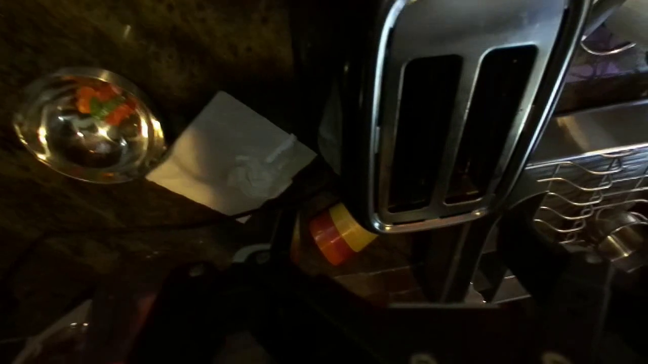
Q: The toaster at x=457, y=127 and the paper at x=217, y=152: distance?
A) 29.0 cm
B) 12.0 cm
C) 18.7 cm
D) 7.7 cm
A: A)
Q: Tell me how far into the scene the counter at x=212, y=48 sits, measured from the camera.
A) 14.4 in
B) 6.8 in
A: A)
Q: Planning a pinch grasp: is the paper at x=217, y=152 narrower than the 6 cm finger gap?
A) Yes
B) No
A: B)
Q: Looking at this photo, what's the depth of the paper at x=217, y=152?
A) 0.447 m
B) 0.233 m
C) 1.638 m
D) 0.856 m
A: A)
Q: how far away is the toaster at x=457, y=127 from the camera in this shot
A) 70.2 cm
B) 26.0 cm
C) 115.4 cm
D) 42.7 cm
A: B)
